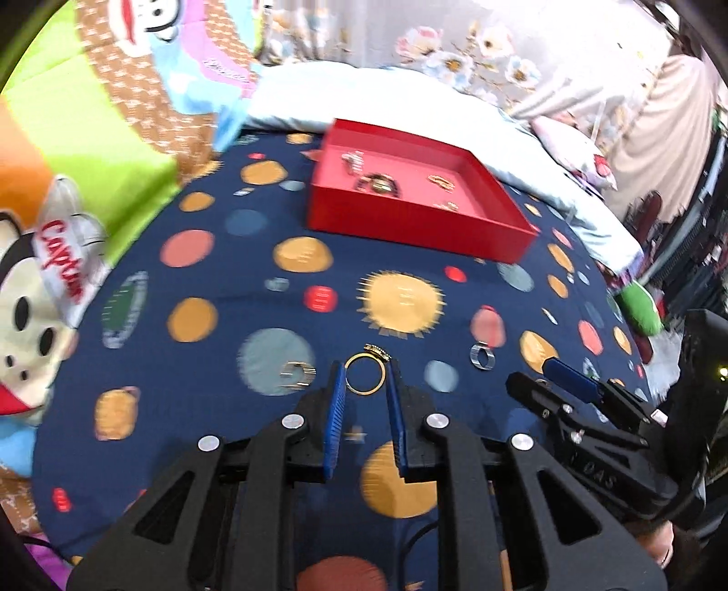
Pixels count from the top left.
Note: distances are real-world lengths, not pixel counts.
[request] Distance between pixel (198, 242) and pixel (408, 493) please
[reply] The actual distance between pixel (198, 242) and pixel (408, 493) is close to 25.5 cm.
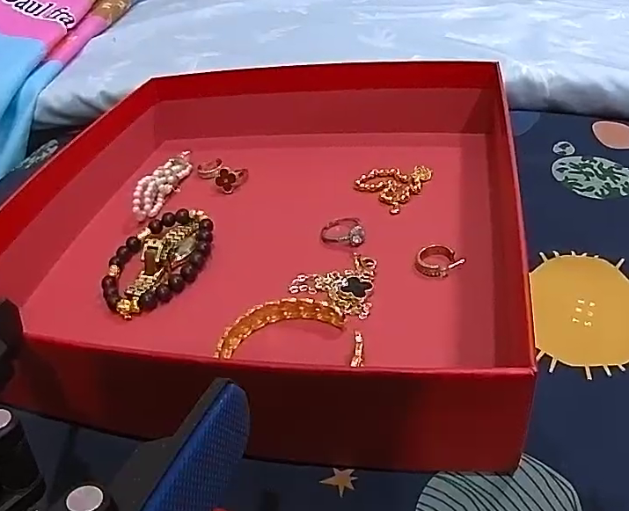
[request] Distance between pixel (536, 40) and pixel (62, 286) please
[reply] The actual distance between pixel (536, 40) and pixel (62, 286) is close to 37.3 cm.
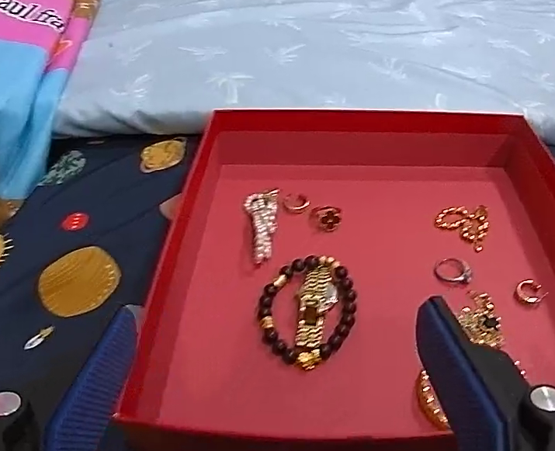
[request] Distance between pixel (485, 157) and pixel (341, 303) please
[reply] The actual distance between pixel (485, 157) and pixel (341, 303) is close to 17.9 cm.
